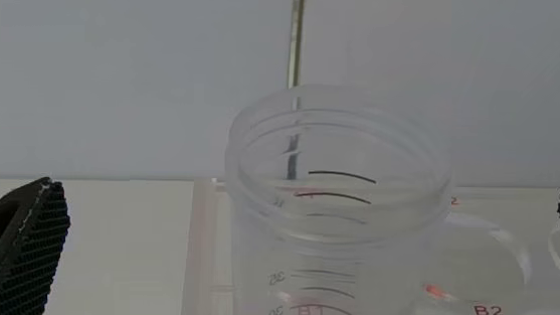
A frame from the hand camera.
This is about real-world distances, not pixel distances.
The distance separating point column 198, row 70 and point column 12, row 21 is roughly 69 mm.
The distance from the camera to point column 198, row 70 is 252 mm.
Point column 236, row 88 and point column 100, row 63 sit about 52 mm from each other.
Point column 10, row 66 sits 247 mm from the camera.
